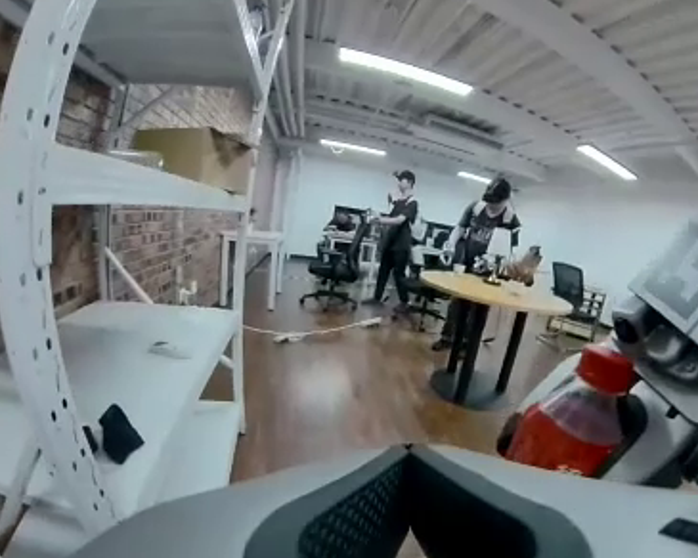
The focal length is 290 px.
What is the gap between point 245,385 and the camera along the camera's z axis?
5.477ft

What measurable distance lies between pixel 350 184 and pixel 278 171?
145.2cm

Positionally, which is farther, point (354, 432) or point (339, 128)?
point (339, 128)

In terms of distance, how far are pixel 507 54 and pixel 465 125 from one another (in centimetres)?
181.8

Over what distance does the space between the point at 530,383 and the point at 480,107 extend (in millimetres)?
3345

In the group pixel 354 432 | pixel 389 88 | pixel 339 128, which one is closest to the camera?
pixel 354 432

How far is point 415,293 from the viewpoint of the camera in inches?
122.94

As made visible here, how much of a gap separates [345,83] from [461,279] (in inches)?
133.81

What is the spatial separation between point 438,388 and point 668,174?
4825mm

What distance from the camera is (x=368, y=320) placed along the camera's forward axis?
3.022m

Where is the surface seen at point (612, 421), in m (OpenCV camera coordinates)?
(0.126, 0.071, 0.095)

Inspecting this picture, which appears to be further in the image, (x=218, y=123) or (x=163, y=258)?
(x=218, y=123)

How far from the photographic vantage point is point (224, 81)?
878 millimetres

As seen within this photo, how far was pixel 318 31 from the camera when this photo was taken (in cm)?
262.4

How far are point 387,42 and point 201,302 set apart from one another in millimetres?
3136

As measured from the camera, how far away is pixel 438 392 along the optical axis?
5.681ft

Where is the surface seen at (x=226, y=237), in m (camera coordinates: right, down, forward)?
(-1.234, -0.413, 2.901)

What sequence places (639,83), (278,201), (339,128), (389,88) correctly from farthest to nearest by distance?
(278,201) → (339,128) → (389,88) → (639,83)

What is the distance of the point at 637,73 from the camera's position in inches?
60.75

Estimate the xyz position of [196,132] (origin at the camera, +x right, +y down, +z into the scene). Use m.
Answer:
(-0.365, -0.336, 0.626)

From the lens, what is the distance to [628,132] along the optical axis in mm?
2502

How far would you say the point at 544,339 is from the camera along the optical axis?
294.5 centimetres
